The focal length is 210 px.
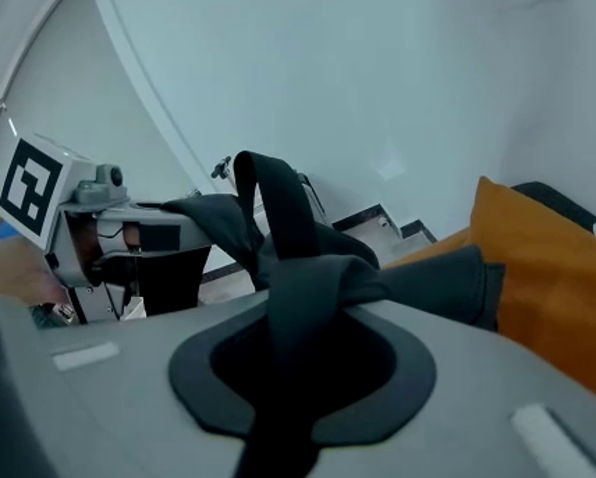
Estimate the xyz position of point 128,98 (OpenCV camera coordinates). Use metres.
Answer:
(-1.130, -0.836, 0.965)

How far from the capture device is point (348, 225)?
1.434 meters

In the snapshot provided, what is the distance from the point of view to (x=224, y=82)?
85.1 cm

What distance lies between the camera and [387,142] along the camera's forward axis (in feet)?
3.116

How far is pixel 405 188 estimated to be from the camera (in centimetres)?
98.8

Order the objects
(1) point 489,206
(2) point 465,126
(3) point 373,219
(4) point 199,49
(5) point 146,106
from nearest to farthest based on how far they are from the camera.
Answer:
(1) point 489,206 → (2) point 465,126 → (4) point 199,49 → (5) point 146,106 → (3) point 373,219

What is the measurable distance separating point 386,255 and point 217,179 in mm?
1097

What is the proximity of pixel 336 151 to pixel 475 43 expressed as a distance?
90.9 cm

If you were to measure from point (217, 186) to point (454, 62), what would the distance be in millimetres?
1263

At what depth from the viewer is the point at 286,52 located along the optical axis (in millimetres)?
760

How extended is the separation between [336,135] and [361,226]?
65.7 cm

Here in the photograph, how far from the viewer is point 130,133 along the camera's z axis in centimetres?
111.0

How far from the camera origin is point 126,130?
1097 mm

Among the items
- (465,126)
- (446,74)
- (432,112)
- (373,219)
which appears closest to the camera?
(446,74)

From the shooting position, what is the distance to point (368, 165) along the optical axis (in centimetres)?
113.3

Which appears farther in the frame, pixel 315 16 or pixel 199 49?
pixel 199 49

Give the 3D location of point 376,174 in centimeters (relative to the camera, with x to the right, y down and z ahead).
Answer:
(44.5, -35.1, 109.1)

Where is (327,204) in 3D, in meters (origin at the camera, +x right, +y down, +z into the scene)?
(0.189, -0.217, 1.306)

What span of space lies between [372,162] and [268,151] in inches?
23.99

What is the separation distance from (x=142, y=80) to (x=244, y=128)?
66.9cm

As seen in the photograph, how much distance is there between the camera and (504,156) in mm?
296

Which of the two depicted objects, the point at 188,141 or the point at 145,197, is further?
the point at 145,197

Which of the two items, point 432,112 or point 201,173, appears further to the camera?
point 201,173
